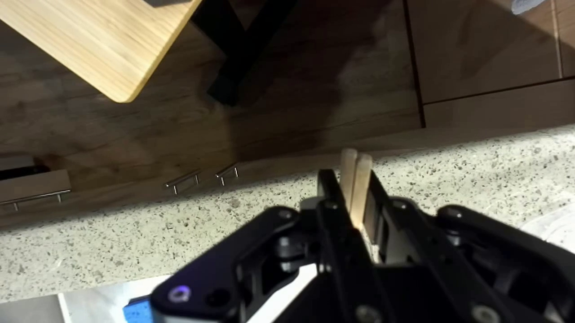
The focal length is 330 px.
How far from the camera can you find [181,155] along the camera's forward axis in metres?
1.229

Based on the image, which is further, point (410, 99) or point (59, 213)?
point (410, 99)

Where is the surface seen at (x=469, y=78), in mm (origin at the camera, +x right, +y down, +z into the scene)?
(428, -200, 786)

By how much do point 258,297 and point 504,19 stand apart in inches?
28.77

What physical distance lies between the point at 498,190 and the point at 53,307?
2.313 ft

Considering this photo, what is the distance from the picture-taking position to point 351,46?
45.91 inches

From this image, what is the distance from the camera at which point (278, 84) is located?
1187mm

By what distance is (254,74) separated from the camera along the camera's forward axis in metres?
1.185

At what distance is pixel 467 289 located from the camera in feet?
0.249

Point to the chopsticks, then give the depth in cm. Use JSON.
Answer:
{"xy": [360, 188], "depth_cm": 15.3}

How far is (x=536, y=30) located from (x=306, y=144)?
758 mm

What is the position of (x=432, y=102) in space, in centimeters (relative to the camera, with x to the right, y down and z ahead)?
(44.6, -18.7, 103.0)

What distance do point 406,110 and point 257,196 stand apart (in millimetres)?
932

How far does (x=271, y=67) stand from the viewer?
1181 millimetres

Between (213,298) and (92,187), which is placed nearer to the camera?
(213,298)

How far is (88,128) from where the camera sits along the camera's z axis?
1.228 metres

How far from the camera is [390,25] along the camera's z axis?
1156 mm
